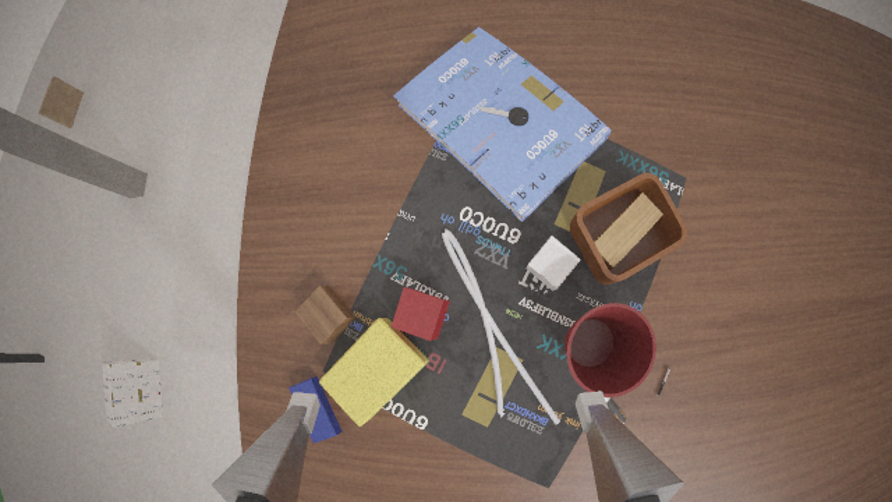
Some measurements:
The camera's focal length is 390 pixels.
jaw alignment to the battery at pixel (615, 410): right: 0.176 metres, down: 0.201 metres
tool tip to the tray at pixel (609, 211) along axis: 0.277 metres
the cup at pixel (611, 349) left or right of hand: right
the sponge at pixel (374, 370) lateral side relative to the gripper: left
